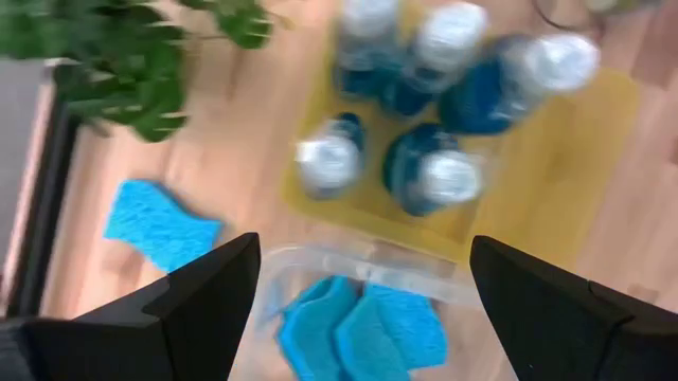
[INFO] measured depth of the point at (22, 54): 21.4 cm
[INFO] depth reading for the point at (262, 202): 34.8 cm
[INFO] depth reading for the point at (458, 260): 35.2 cm
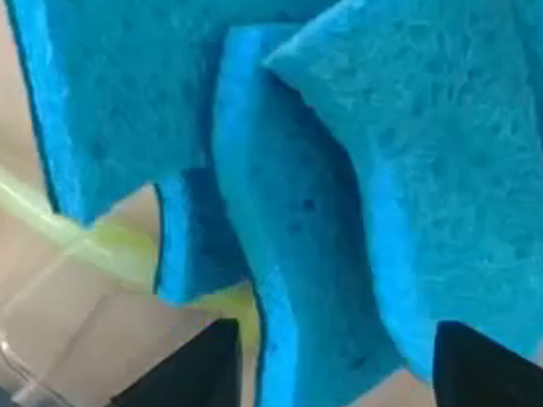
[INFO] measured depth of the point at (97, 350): 29.3 cm
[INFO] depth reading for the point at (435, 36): 14.3 cm
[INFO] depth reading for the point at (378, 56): 13.9 cm
